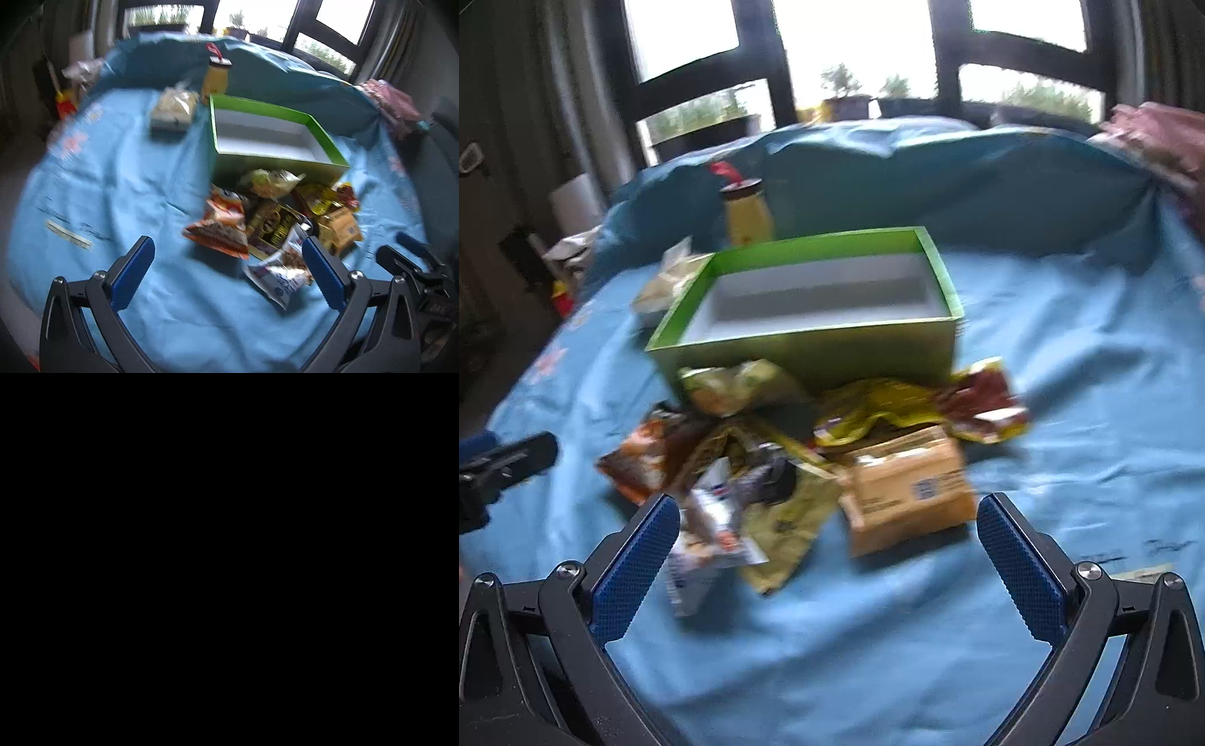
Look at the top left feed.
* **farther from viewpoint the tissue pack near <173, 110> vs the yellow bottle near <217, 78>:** The yellow bottle.
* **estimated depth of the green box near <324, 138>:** 36.6 cm.
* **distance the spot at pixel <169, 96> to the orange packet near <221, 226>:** 31.3 cm.
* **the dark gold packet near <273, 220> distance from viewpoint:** 22.9 cm.
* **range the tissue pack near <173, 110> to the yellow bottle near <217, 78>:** 17.8 cm.
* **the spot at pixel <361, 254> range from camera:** 24.0 cm.
